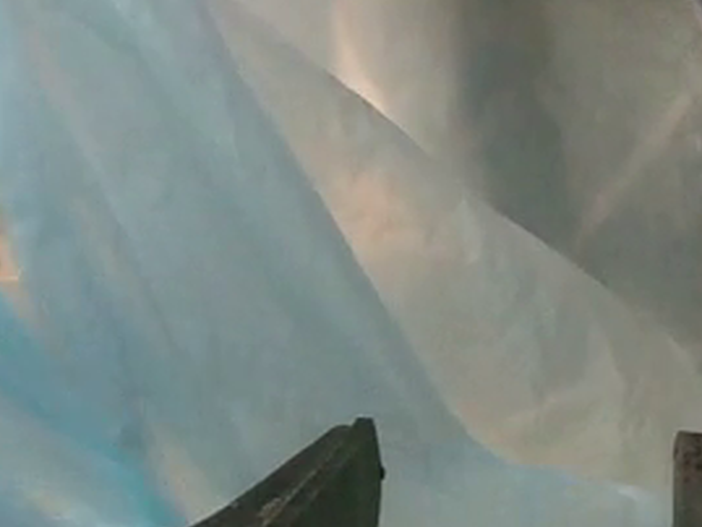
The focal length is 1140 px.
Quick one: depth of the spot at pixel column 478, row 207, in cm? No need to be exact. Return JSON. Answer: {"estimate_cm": 23}
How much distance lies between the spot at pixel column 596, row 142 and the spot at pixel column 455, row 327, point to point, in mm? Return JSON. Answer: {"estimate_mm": 48}
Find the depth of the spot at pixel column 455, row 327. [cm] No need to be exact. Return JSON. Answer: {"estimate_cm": 23}
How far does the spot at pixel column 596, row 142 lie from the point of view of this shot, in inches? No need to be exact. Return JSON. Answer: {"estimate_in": 9}
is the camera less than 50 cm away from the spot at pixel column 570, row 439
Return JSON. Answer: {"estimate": true}
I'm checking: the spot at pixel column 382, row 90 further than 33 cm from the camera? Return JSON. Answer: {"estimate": false}
